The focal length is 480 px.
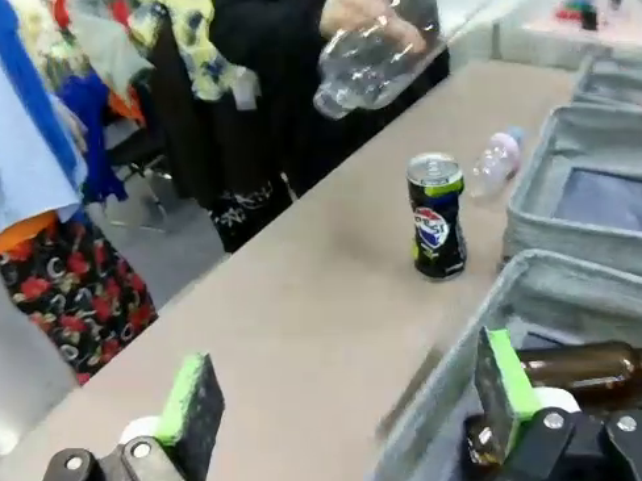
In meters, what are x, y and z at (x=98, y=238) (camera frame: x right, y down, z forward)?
(-0.457, -0.002, 0.907)

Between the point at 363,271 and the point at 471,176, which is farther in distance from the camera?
the point at 471,176

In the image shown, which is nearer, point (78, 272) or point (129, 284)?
point (78, 272)

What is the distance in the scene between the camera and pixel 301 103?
1.008 m

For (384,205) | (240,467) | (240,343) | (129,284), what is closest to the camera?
(240,467)

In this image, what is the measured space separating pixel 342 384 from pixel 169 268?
167.5cm

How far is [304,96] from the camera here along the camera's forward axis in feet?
3.269

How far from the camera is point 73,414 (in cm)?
43.7

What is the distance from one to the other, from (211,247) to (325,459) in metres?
1.727

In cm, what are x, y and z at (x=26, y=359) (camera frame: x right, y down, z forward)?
(-116.7, 48.0, 161.0)

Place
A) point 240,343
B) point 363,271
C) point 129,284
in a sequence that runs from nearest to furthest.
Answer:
1. point 240,343
2. point 363,271
3. point 129,284

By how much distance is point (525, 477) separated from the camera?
76 millimetres

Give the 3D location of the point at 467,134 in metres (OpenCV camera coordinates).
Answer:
(0.249, -0.179, 0.771)

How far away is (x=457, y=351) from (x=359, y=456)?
4.75 inches

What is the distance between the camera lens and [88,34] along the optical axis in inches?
41.35

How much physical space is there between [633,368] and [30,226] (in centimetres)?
82.4

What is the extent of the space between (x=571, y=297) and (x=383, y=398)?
19.4 centimetres

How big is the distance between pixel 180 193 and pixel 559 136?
1.053 m

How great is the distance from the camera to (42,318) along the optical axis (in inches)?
29.61

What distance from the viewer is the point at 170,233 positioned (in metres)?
2.161

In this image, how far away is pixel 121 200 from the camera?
2.223 meters

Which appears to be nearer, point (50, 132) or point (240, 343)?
point (240, 343)

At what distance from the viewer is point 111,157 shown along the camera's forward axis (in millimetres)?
2127
